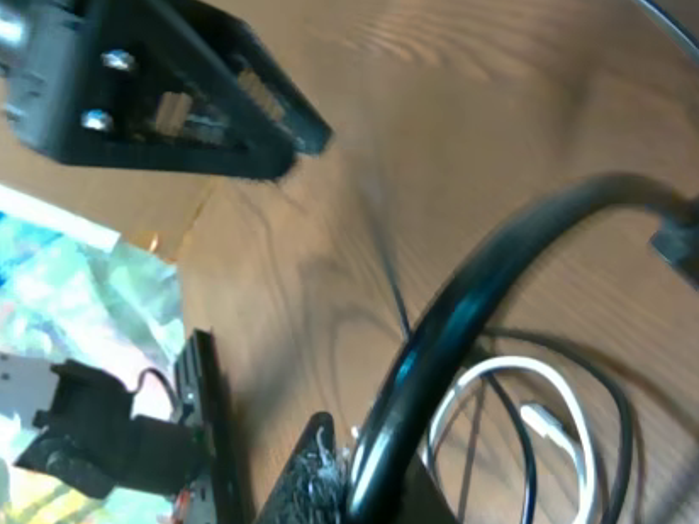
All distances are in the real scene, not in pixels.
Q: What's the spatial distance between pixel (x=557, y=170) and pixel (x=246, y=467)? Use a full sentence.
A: Pixel (x=557, y=170) and pixel (x=246, y=467) sit about 346 mm from each other.
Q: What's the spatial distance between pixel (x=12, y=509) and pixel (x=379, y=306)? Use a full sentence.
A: Pixel (x=12, y=509) and pixel (x=379, y=306) sit about 1223 mm from each other.
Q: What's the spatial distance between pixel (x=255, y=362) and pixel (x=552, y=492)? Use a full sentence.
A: Pixel (x=255, y=362) and pixel (x=552, y=492) sit about 356 mm from each other.
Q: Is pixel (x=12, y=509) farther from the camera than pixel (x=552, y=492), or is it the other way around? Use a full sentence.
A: In terms of distance to the camera, between pixel (x=12, y=509) and pixel (x=552, y=492) the larger belongs to pixel (x=12, y=509).
